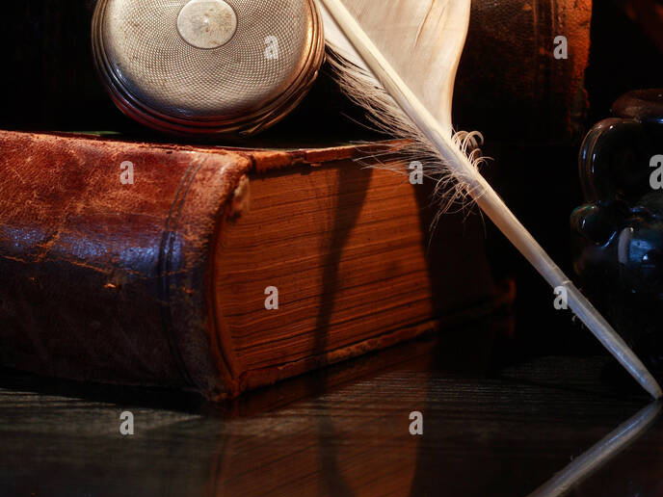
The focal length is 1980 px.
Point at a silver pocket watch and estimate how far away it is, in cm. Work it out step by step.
Position in the image: (203, 34)
Endpoints: (96, 5), (319, 66)
Size in pixels = √((319 − 96)² + (66 − 5)²) = 231 px
Physical size ≈ 5.1 cm
Distance = focal length × physical size / size in pixels = 1980 × 5.1 / 231 = 43.7 cm
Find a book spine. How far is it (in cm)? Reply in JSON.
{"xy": [525, 60], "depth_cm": 47.2}
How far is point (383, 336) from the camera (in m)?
0.45
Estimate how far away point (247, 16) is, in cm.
43.7
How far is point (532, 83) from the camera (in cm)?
47.3
